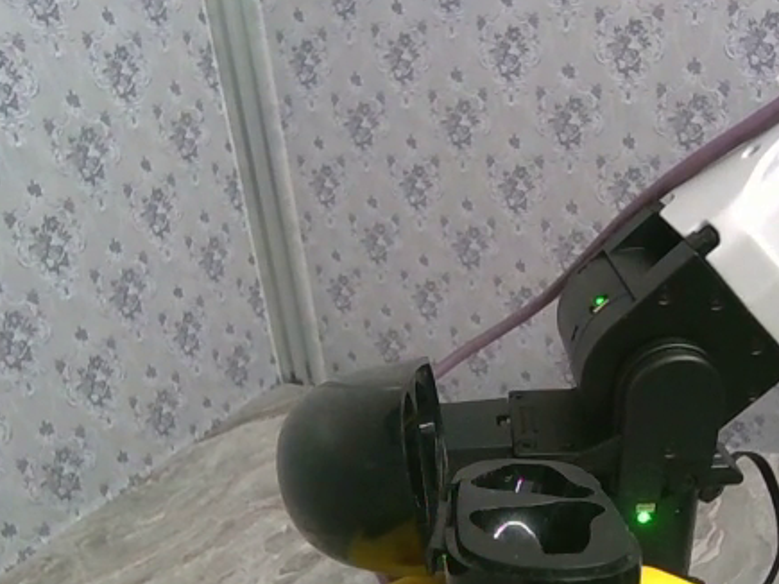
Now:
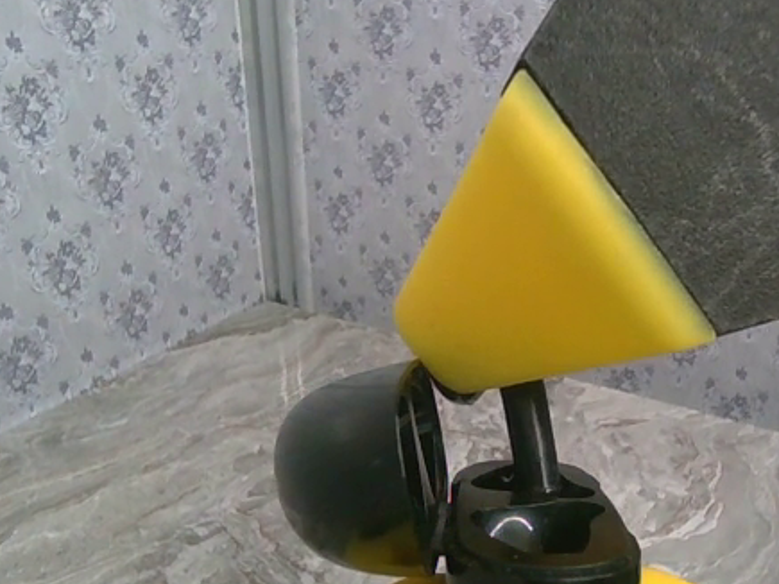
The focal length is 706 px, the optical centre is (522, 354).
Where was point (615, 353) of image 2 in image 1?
moved
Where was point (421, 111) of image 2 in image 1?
[405, 192]
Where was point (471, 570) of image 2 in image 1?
on the gripper
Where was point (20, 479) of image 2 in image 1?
[73, 581]
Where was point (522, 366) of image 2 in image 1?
moved
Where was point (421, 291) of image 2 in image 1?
moved
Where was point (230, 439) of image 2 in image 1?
[259, 522]
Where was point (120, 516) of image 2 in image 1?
out of view
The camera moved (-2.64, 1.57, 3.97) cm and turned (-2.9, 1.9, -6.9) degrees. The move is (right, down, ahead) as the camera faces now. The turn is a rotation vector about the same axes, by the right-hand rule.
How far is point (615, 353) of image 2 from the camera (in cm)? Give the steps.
Match in image 1: it moved, so can't triangulate
Depth ~ 7.9 cm
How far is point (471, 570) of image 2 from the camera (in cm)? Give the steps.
Match in image 1: it moves with the camera, so can't triangulate
Depth ~ 6.6 cm
